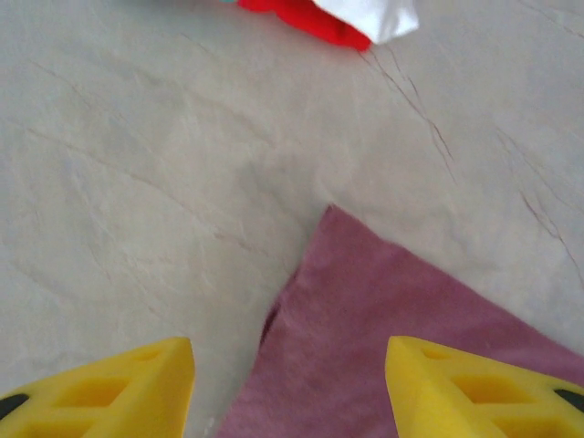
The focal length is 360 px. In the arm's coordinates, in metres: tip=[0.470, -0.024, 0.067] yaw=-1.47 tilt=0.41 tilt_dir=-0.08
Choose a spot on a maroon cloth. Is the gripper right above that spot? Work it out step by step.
Maroon cloth: pixel (359, 291)
Where the gripper would land: (281, 312)
Gap right in the image: about 0.030 m
Gap up in the image: about 0.005 m
Image right, in the arm's axes = (cos(yaw), sin(yaw)) = (cos(-1.47), sin(-1.47)) = (0.101, -0.995)
Image up, in the arm's axes = (-sin(yaw), cos(yaw)) = (0.995, 0.101)
Move = gap right * image right + gap up * image up = 0.030 * (0.101, -0.995) + 0.005 * (0.995, 0.101) = (0.008, -0.029) m
New position = tip + move = (0.470, -0.024) + (0.008, -0.029) = (0.478, -0.053) m
Distance to move = sqrt(0.008^2 + (-0.029)^2) = 0.030 m
Lined up (within 0.02 m)? 0.030 >= 0.02, so no
